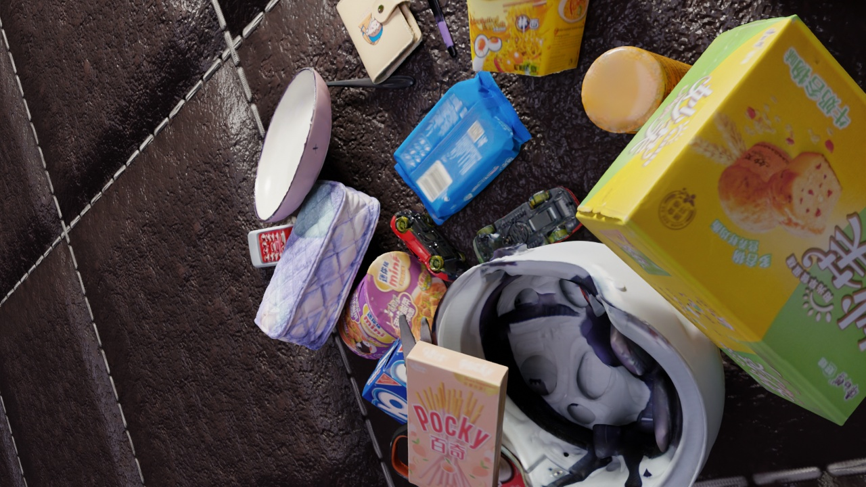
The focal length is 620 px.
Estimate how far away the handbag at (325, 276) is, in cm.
72.8
